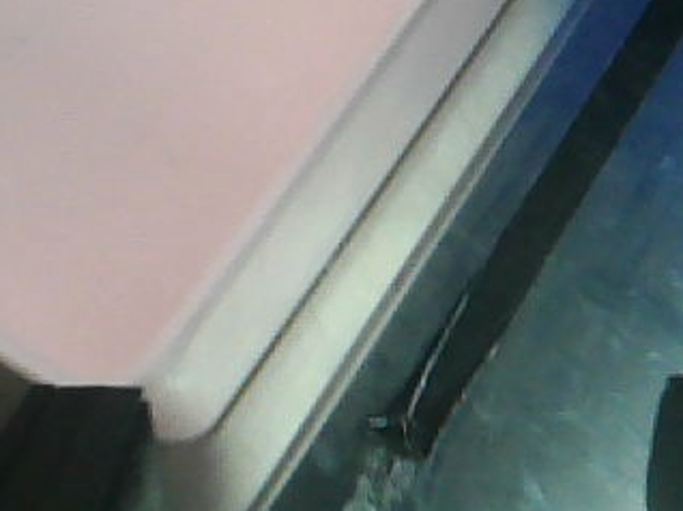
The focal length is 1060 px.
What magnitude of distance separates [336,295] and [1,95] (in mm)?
119

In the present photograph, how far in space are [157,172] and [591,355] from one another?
0.448 ft

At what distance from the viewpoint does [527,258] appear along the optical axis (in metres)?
0.317

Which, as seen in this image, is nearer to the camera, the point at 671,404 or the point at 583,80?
the point at 671,404

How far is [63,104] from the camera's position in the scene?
32.5 cm

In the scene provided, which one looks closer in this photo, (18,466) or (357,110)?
(18,466)

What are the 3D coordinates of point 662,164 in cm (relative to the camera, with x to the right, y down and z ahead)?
(10.1, -2.9, 32.8)

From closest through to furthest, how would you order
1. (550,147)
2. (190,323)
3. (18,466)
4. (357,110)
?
(18,466), (190,323), (357,110), (550,147)

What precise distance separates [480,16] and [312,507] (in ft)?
0.500

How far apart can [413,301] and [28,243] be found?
0.110 m

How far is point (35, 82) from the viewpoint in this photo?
32.8 centimetres

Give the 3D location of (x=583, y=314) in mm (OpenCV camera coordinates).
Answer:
(71, 17, 311)

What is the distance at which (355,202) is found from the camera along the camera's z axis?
308 millimetres

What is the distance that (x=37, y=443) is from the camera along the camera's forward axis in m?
0.098

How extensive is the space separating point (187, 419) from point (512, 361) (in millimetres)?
92

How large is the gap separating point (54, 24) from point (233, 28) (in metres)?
0.056

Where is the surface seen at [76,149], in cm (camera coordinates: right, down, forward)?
(-7.8, -3.2, 31.8)

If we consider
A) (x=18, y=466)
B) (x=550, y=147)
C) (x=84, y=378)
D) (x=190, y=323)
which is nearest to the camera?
(x=18, y=466)

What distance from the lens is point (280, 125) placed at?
12.63 inches

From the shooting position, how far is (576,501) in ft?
0.948

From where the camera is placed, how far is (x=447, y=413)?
30.0 centimetres

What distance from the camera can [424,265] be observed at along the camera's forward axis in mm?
317
